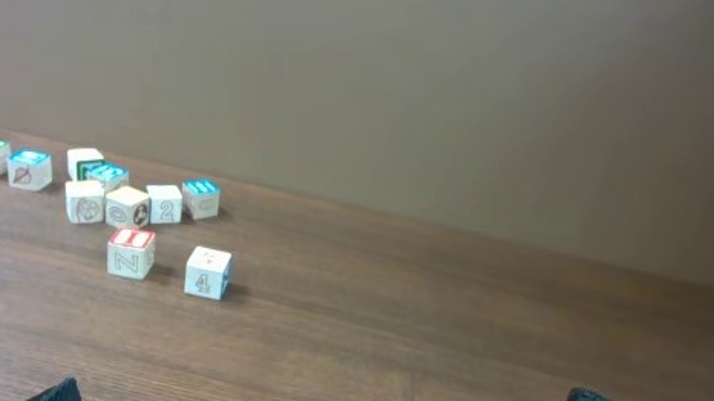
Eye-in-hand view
From this vantage point, how far off is the cube at (209, 264)?
A: 13.6 centimetres B: 39.8 centimetres C: 68.2 centimetres D: 23.2 centimetres
Answer: B
How far should the jaws open to grab the cube at (209, 264)?
A: 6.2 centimetres B: 3.4 centimetres C: 20.5 centimetres D: 11.2 centimetres
Answer: B
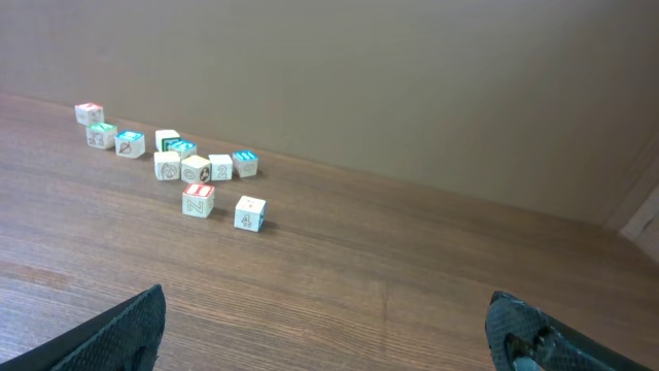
From this vantage point, how far off is the cube at (250, 207)?
A: 117.6 centimetres B: 39.8 centimetres C: 202.2 centimetres D: 68.4 centimetres
Answer: B
